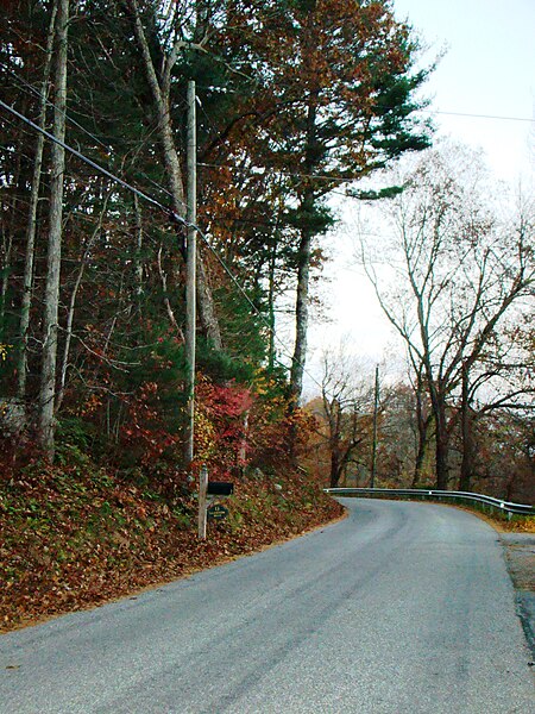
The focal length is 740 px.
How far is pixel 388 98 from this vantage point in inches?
971

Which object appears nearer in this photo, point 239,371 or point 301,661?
point 301,661

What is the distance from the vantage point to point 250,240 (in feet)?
92.5

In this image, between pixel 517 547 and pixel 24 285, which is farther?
pixel 517 547

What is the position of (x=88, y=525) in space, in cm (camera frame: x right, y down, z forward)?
(-263, 247, 1091)

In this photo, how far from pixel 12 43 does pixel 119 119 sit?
93.5 inches

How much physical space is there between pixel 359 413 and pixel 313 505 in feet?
105

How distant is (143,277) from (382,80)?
33.8 ft

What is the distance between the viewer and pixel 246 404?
1780 centimetres

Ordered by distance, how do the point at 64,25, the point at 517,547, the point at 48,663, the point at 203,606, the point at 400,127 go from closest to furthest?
the point at 48,663 → the point at 203,606 → the point at 64,25 → the point at 517,547 → the point at 400,127

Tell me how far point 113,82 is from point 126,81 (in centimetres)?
229

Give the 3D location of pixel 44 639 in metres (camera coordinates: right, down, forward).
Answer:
(-1.99, 2.52, 6.62)

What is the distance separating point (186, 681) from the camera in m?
5.41

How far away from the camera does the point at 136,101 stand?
58.7 ft

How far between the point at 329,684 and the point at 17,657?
2.56 m

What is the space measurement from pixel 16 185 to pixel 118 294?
9.79ft

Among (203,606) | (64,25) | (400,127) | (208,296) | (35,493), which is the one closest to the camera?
(203,606)

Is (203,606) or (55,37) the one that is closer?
(203,606)

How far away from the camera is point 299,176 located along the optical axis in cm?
2298

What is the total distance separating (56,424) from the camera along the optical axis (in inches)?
487

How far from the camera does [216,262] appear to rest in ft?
78.1

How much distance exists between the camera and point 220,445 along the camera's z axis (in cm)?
1941

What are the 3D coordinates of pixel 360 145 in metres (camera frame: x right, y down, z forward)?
(3.11, -7.03, 24.75)
